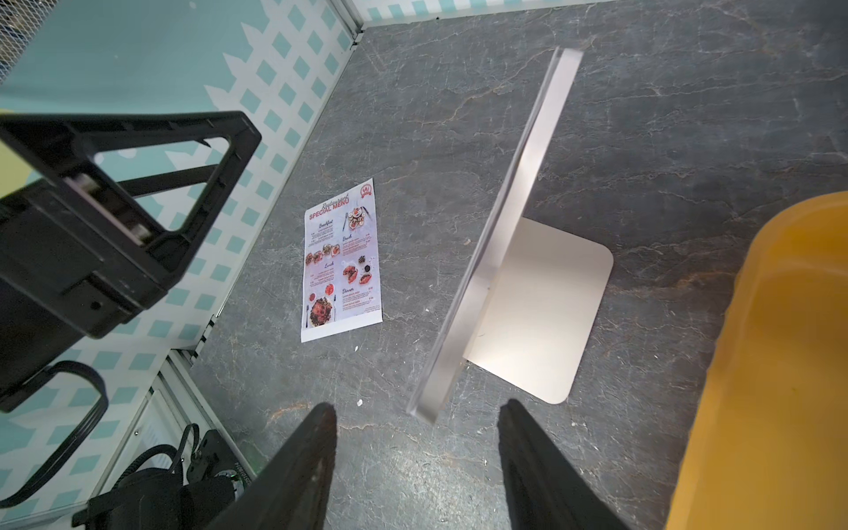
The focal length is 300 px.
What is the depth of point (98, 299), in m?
0.114
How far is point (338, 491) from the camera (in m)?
0.338
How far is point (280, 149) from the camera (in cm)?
62.3
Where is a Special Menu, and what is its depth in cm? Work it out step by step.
Location: (342, 261)
Opposite edges: (334, 197), (341, 332)
Size in the image = √((341 − 334)² + (332 − 197)²) = 135 px
Physical size ≈ 20.6 cm
Distance from the camera = focal length × physical size ÷ size in the image = 300 × 20.6 ÷ 135 = 45.8 cm
